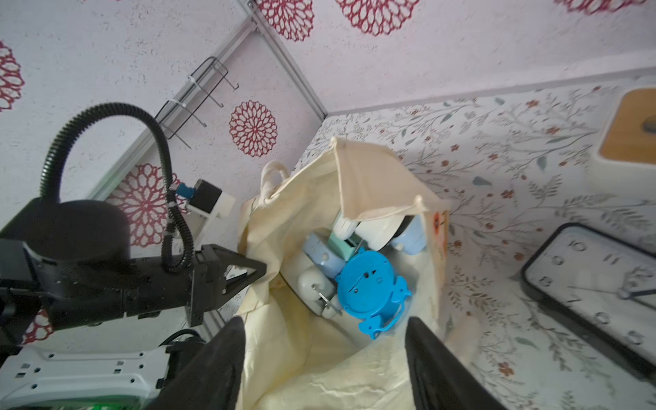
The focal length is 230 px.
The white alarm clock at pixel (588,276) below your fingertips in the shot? no
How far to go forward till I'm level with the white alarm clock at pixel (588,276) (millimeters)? 130
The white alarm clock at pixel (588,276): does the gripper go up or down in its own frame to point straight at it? down
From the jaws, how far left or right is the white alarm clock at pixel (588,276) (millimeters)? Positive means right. 288
